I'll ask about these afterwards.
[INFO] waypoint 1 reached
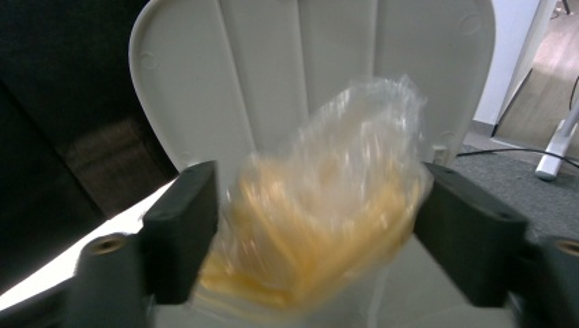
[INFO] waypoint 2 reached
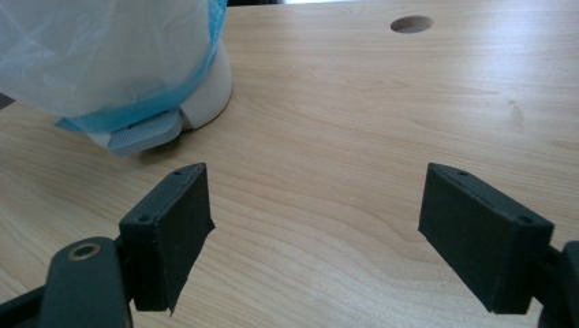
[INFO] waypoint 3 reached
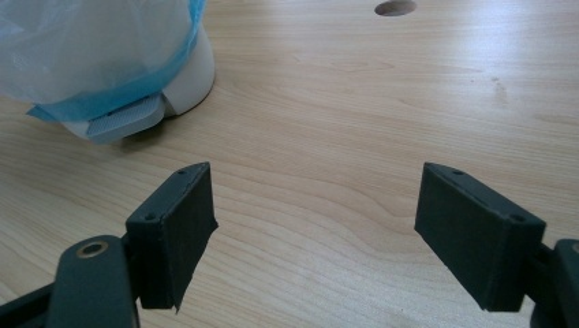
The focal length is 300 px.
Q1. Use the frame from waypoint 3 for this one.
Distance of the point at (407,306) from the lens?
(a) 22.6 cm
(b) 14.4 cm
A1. b

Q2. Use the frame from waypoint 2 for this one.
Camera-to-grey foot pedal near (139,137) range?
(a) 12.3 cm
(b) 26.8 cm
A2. b

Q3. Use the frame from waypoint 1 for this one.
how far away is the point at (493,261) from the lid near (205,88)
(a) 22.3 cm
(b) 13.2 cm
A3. b

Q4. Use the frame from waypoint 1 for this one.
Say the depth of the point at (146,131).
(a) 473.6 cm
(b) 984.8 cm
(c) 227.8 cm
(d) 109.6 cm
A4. d

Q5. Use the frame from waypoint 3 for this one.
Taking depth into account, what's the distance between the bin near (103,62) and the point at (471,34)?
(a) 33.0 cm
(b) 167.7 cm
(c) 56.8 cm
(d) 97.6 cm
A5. a

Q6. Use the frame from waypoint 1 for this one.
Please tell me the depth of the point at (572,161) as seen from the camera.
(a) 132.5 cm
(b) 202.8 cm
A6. a

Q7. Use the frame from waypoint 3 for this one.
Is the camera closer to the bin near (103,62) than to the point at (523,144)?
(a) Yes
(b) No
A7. b

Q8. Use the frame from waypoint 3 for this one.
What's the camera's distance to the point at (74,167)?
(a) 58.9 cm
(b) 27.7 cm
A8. b

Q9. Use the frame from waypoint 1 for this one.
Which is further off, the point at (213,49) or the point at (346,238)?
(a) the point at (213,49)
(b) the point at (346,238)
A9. a

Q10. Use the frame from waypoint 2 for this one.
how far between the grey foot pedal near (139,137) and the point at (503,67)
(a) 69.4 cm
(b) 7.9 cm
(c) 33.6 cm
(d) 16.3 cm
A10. c

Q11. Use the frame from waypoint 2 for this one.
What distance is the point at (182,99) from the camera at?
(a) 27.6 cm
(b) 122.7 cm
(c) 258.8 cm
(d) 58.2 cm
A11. a

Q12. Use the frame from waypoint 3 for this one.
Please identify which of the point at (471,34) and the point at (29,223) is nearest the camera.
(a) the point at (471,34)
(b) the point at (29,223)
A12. b

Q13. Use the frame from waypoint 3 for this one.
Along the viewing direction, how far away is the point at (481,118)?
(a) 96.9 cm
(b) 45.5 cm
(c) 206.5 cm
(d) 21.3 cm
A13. d

